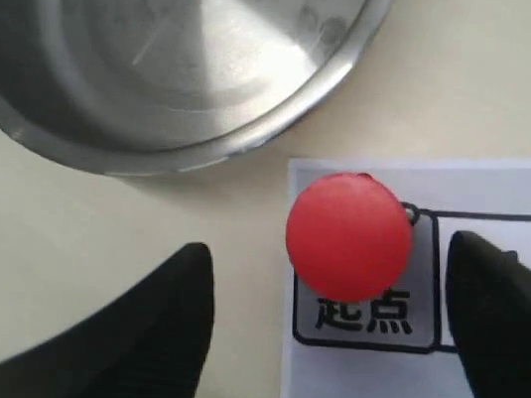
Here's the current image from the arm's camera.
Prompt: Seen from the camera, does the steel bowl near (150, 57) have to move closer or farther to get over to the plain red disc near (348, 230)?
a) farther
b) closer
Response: b)

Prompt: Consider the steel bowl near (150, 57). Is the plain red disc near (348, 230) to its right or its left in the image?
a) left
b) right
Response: b)

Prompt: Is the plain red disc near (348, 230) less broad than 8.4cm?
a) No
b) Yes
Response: b)

